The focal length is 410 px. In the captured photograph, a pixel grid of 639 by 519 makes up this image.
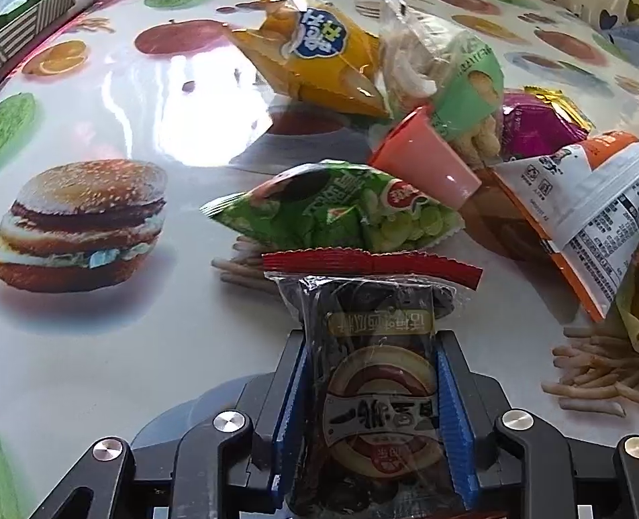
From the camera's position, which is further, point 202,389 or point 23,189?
point 23,189

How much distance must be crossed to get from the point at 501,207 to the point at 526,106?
6.3cm

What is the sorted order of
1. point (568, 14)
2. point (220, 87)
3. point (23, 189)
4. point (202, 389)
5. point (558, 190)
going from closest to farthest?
point (202, 389) → point (558, 190) → point (23, 189) → point (220, 87) → point (568, 14)

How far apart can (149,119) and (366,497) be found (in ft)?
0.72

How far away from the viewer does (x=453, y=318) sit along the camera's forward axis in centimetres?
15.0

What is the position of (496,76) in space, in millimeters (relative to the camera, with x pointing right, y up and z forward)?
(86, 91, 177)

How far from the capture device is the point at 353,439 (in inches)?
4.10

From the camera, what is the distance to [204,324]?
14.4cm

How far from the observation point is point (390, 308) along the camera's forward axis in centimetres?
11.1

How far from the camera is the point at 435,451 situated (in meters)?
0.10

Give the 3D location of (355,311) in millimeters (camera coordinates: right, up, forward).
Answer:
(10, -14, 112)

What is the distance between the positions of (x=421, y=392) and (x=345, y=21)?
0.20 metres

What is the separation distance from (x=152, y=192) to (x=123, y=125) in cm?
6.8

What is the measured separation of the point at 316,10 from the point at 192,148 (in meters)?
0.10

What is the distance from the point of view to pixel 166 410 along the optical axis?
123 mm

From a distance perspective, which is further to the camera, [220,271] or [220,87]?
[220,87]

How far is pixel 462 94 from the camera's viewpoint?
0.18 m

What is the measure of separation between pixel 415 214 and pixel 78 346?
0.446ft

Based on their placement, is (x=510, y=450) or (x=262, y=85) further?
(x=262, y=85)

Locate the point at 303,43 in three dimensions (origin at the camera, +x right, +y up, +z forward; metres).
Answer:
(-0.011, 0.112, 0.195)

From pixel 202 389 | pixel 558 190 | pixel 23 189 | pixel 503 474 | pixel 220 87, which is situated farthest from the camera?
pixel 220 87

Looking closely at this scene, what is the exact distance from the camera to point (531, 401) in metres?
0.13

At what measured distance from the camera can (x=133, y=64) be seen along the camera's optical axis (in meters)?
0.27
